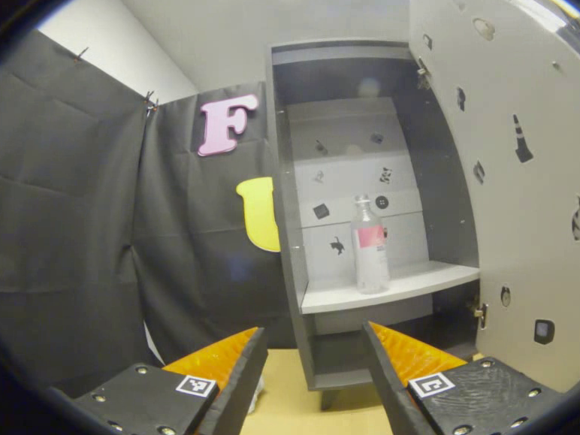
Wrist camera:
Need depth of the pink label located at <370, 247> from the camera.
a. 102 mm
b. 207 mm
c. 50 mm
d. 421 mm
d. 421 mm
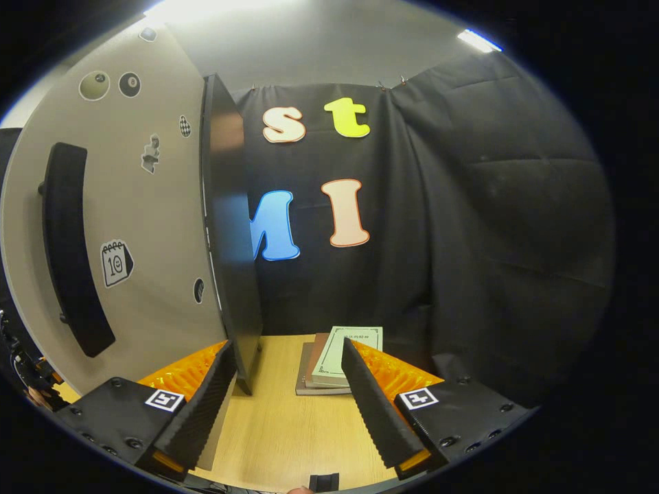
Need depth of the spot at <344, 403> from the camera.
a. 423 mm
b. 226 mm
a. 423 mm
